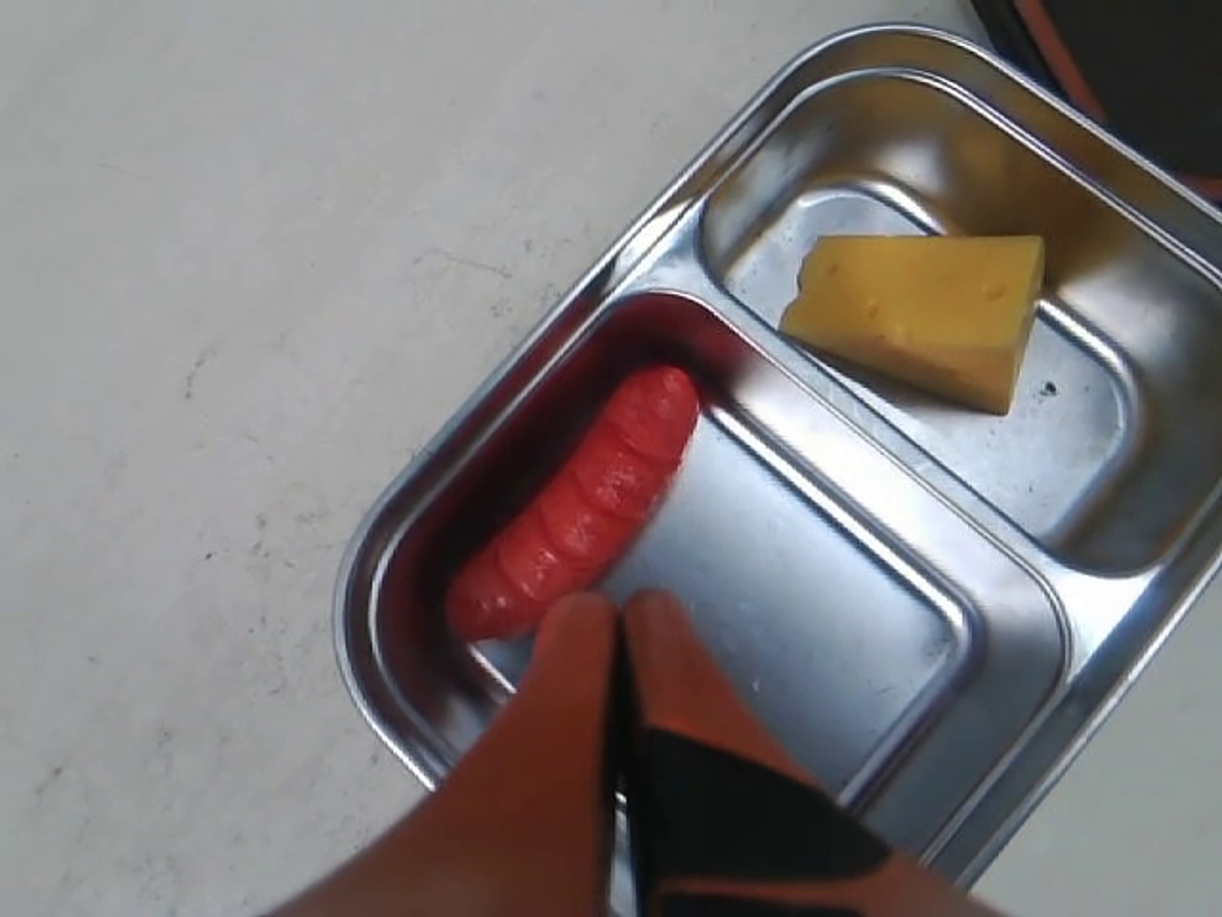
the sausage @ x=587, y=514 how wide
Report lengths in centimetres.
2.8 cm.

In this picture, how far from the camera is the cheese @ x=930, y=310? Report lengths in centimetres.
25.0 cm.

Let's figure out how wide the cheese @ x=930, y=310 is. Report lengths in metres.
0.039 m.

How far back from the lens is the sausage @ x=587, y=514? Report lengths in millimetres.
251 mm.

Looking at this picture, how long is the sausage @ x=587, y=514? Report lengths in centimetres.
9.3 cm.

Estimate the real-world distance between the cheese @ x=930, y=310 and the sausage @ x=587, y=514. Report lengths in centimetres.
10.6 cm.

